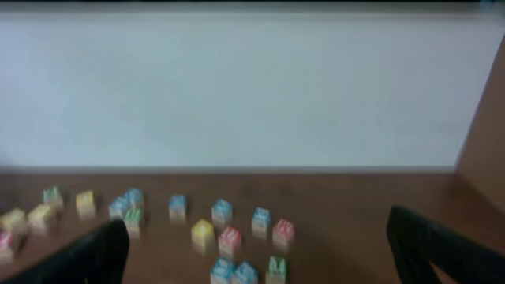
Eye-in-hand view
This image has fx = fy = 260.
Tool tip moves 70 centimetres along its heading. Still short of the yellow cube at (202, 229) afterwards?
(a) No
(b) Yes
a
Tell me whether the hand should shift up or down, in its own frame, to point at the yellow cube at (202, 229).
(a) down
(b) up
a
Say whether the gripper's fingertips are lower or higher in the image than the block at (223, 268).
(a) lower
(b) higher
b
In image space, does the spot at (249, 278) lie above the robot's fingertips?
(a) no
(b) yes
a
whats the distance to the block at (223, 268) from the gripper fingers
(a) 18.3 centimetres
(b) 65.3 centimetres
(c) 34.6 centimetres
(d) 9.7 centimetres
c
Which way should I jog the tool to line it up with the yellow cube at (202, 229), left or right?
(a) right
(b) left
b
